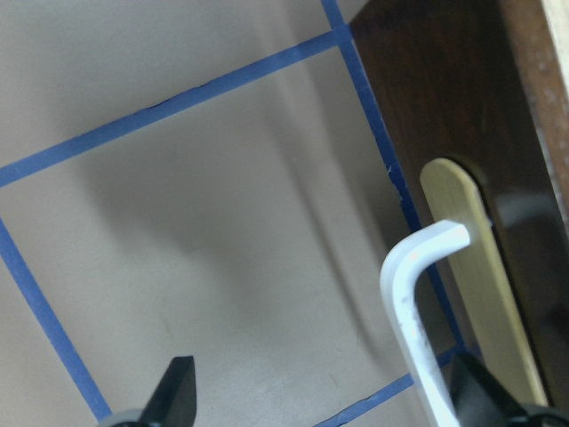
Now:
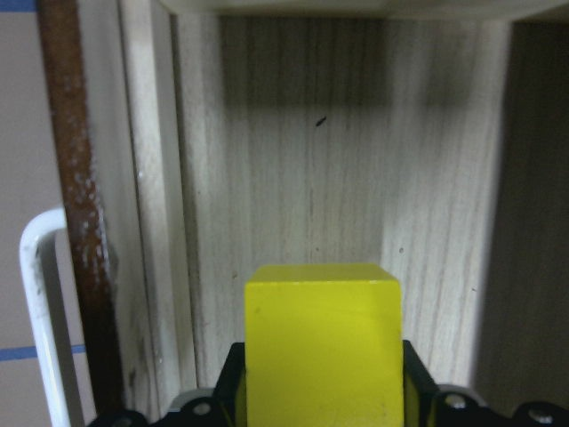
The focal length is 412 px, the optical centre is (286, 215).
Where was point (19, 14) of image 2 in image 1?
[110, 143]
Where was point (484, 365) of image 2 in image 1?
out of view
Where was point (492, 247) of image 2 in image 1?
out of view
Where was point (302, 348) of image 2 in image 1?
out of view
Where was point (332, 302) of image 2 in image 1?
out of view
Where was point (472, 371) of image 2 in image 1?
out of view
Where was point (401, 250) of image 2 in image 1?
out of view
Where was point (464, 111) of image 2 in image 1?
out of view
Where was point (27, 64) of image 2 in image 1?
[132, 187]
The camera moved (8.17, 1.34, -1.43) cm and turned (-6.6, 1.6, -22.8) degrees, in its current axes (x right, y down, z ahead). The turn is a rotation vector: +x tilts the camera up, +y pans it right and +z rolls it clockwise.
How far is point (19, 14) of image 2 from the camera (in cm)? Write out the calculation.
Same point in image 1: (110, 143)
Lens distortion: small
Without the rotation = (110, 143) rotated by (6.6, -1.6, 22.8) degrees = (143, 24)
Shift in x = 143 − 19 = 124 px
Pixels from centre = 143 − 286 = -143 px
Depth = (focal length × move right − pixels from centre × move ahead) ÷ shift = (412 × 8.17 − (-143) × (-1.43)) ÷ 124 = (3366.04 − 204.49) ÷ 124 = 3161.55 ÷ 124 = 25.5 cm
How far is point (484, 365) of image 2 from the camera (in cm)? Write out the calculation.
Same point in image 1: out of view, so can't triangulate
Depth ≈ 22.2 cm
